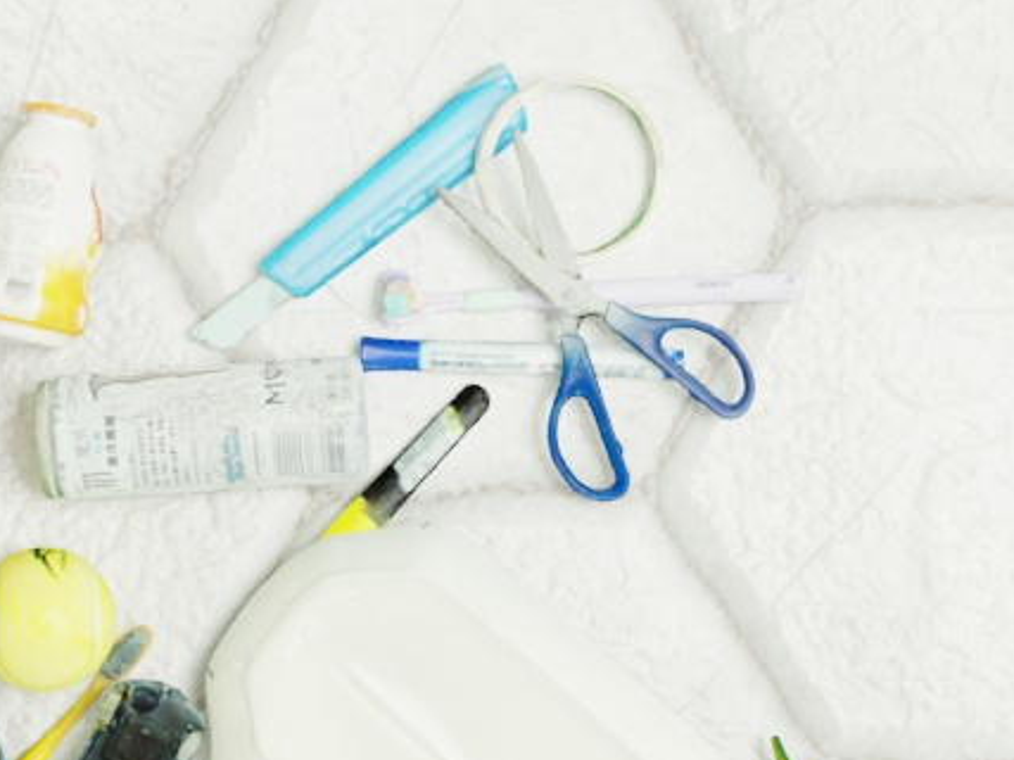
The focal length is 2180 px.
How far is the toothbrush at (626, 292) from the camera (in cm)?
98.4
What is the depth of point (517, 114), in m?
0.974
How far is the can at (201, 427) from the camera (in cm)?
97.9
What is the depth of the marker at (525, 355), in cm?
98.8
